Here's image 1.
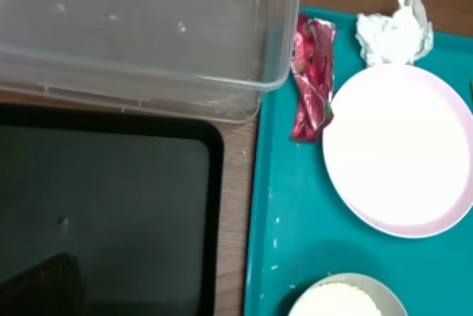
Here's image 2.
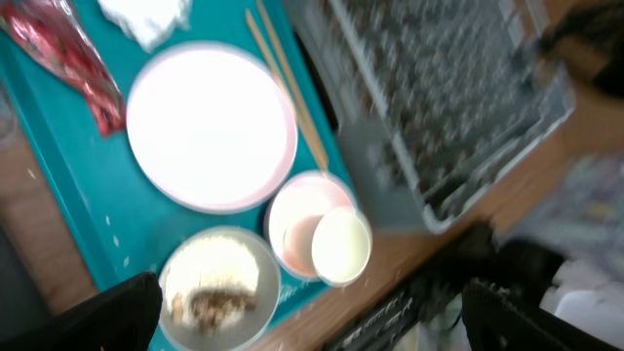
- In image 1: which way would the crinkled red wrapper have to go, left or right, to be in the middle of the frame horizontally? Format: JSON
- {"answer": "left"}
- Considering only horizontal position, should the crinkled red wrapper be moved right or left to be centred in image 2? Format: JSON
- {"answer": "right"}
